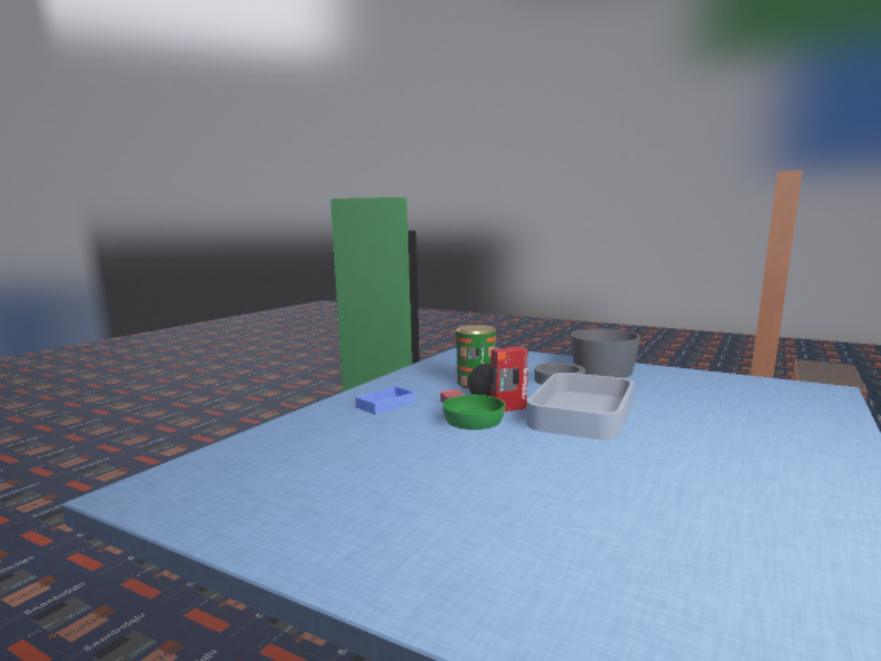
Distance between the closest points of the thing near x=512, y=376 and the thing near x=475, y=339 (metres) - 0.11 m
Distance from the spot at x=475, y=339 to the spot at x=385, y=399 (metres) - 0.19 m
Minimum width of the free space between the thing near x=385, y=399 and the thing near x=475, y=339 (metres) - 0.12 m
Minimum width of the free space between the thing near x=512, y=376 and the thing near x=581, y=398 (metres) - 0.02 m
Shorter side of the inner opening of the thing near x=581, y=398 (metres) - 0.13 m
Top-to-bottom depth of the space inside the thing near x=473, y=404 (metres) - 0.02 m
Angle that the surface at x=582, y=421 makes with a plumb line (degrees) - 0°
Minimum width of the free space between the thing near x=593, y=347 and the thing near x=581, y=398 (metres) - 0.11 m
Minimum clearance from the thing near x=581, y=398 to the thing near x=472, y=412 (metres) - 0.03 m
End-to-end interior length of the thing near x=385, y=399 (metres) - 0.08 m
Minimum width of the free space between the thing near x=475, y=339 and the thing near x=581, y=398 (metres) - 0.12 m
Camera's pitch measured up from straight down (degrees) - 79°
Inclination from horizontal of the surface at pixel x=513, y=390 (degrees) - 90°
